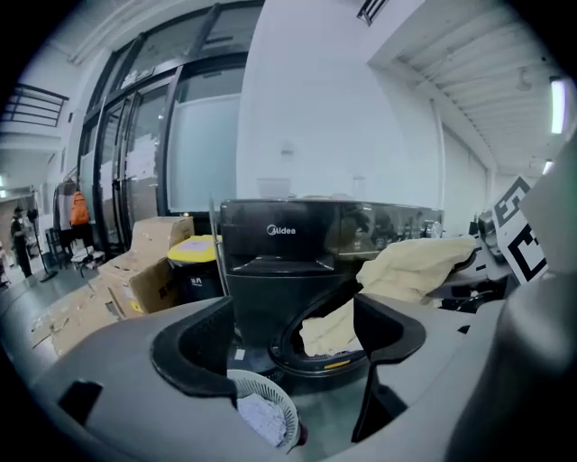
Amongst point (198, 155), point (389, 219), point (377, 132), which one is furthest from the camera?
point (198, 155)

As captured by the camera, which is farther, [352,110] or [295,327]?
[352,110]

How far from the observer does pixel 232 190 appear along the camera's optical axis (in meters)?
1.23

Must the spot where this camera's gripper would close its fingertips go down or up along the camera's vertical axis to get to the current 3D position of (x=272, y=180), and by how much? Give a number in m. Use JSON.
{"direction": "up", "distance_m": 0.272}

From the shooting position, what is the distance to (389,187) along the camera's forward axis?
44.05 inches

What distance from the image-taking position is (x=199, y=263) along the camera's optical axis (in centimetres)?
67.7

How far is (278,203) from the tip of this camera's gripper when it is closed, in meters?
0.15

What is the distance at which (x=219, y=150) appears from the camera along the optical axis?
3.647ft

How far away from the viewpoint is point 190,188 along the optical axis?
1.16 m

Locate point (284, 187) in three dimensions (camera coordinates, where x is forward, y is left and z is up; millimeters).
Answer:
(576, 37, 191)

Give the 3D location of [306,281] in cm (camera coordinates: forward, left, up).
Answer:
(24.3, -2.6, -9.2)

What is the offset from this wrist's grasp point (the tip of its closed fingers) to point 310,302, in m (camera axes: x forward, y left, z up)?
(0.149, -0.028, -0.092)

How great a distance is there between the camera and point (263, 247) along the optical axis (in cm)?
22.8

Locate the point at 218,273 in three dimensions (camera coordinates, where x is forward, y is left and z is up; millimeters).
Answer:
(750, 449, -259)

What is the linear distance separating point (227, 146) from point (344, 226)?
138.8 cm

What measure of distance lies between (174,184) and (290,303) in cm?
162.9

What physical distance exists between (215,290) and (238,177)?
30.63 inches

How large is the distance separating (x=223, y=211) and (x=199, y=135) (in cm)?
147.6

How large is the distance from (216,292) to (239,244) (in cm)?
77.5

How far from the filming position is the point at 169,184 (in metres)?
1.10

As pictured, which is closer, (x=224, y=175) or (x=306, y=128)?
(x=306, y=128)

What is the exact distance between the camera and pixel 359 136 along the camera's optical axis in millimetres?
957

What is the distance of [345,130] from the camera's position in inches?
36.59

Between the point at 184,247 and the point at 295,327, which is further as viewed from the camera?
the point at 184,247

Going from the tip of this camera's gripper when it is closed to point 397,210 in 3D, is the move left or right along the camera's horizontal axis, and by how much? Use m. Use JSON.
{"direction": "right", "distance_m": 0.202}

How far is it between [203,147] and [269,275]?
149.0 centimetres

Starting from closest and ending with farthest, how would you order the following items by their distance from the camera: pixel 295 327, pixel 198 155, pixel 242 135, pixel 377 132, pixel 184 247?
1. pixel 295 327
2. pixel 184 247
3. pixel 242 135
4. pixel 377 132
5. pixel 198 155
